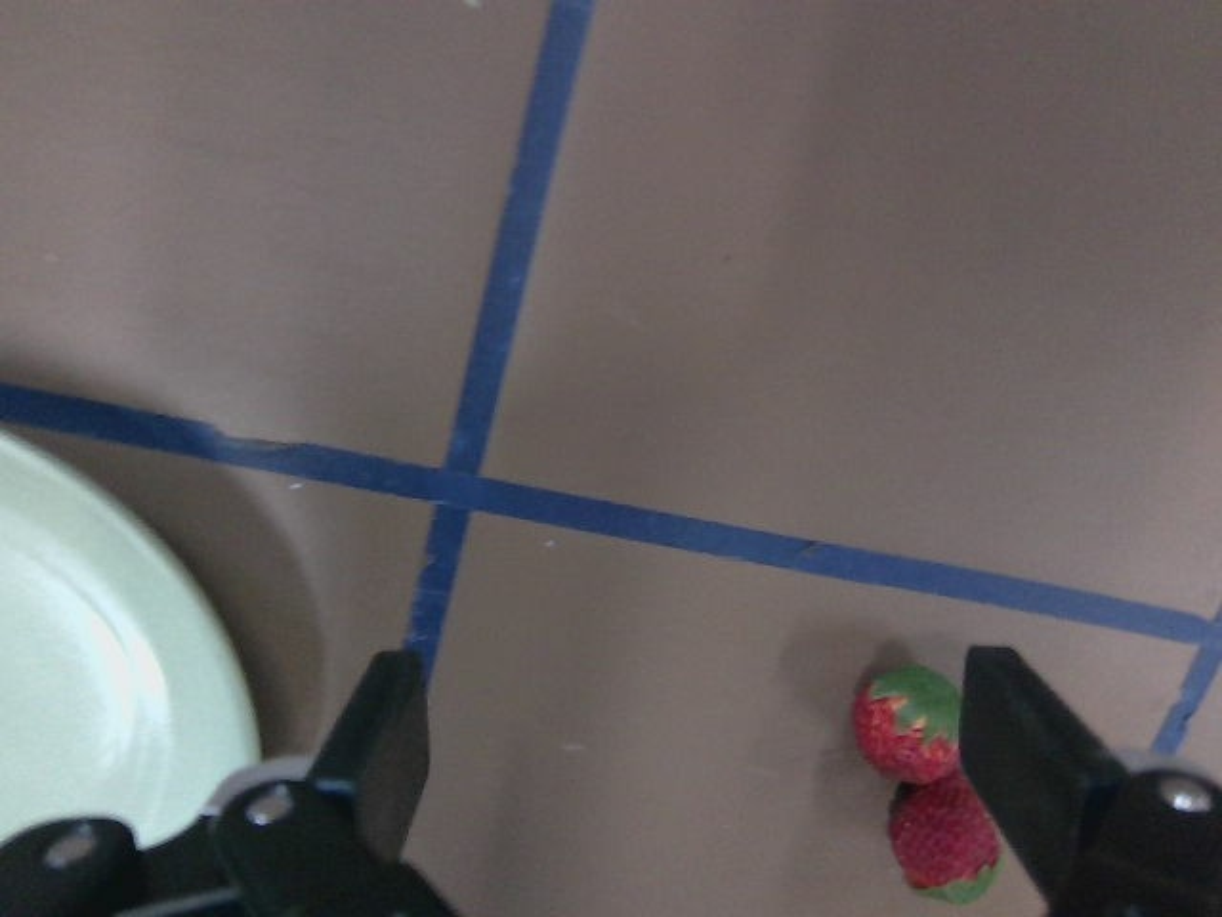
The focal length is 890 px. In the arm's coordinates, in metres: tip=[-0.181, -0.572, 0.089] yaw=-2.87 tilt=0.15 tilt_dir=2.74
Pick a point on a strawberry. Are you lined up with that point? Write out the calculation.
Strawberry: pixel (905, 715)
Where the gripper would land: (637, 503)
Offset right in the picture ≈ 0.071 m
Offset up in the picture ≈ -0.059 m
Picture right, in the arm's axes = (cos(yaw), sin(yaw)) = (cos(-2.87), sin(-2.87)) = (-0.963, -0.268)
Picture up, in the arm's axes = (-sin(yaw), cos(yaw)) = (0.268, -0.963)
Move = offset right · picture right + offset up · picture up = 0.071 · (-0.963, -0.268) + (-0.059) · (0.268, -0.963) = (-0.084, 0.038) m
New position = tip + move = (-0.181, -0.572) + (-0.084, 0.038) = (-0.265, -0.534) m
Distance to move = √((-0.084)² + 0.038²) = 0.092 m
Lined up (within 0.02 m)? 0.092 ≥ 0.02, so no
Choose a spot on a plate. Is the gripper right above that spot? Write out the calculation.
Plate: pixel (125, 702)
Where the gripper would land: (637, 503)
Offset right in the picture ≈ -0.139 m
Offset up in the picture ≈ -0.045 m
Picture right, in the arm's axes = (cos(yaw), sin(yaw)) = (cos(-2.87), sin(-2.87)) = (-0.963, -0.268)
Picture up, in the arm's axes = (-sin(yaw), cos(yaw)) = (0.268, -0.963)
Move = offset right · picture right + offset up · picture up = -0.139 · (-0.963, -0.268) + (-0.045) · (0.268, -0.963) = (0.122, 0.081) m
New position = tip + move = (-0.181, -0.572) + (0.122, 0.081) = (-0.059, -0.491) m
Distance to move = √(0.122² + 0.081²) = 0.146 m
Lined up (within 0.02 m)? 0.146 ≥ 0.02, so no
